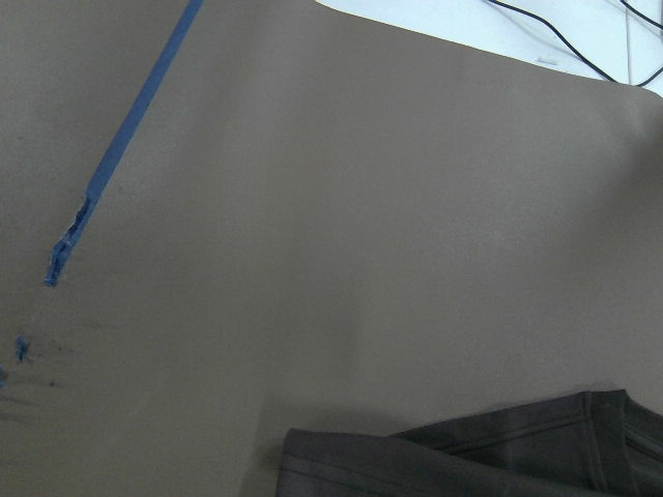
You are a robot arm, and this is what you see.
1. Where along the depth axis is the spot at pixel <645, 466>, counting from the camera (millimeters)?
256 mm
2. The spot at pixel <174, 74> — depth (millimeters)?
324 mm
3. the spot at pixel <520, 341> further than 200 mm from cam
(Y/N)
Y
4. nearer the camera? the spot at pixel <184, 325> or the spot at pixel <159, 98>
the spot at pixel <184, 325>
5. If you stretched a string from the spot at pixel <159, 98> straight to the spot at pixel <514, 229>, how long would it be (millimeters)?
244 mm
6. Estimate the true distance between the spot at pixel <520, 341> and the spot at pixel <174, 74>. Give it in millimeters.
278 mm
